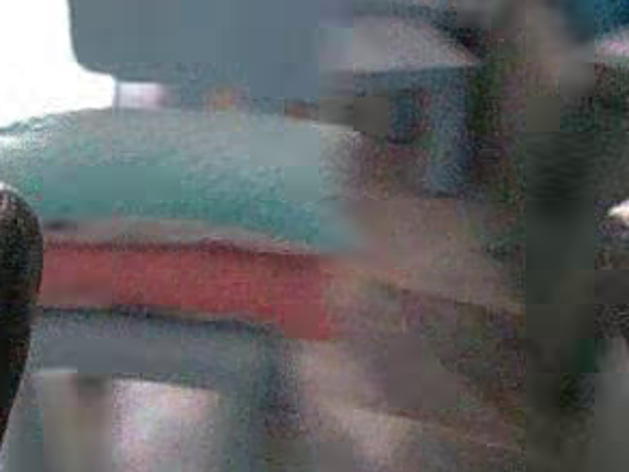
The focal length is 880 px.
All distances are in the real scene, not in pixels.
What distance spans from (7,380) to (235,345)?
834mm

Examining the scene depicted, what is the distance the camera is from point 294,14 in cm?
102.1

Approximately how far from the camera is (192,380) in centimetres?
91.8

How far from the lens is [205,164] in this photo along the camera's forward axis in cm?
90.3

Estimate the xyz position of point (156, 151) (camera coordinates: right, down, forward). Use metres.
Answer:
(-0.166, -0.088, 0.911)

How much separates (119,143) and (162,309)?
0.594 feet

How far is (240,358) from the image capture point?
91.3cm

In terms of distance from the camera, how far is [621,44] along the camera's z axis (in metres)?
1.06

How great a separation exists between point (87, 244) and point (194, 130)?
0.17 m

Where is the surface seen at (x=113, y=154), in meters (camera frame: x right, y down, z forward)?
(-0.211, -0.086, 0.905)

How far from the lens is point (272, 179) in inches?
35.30

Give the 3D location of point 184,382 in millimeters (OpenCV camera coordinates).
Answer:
(-136, 151, 921)

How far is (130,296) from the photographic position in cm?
90.9

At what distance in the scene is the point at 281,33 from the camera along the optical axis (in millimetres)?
1031

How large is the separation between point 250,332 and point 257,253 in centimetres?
8.6

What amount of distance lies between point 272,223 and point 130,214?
14.4cm

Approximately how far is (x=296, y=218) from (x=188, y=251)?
0.12 m

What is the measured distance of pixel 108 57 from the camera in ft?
3.42
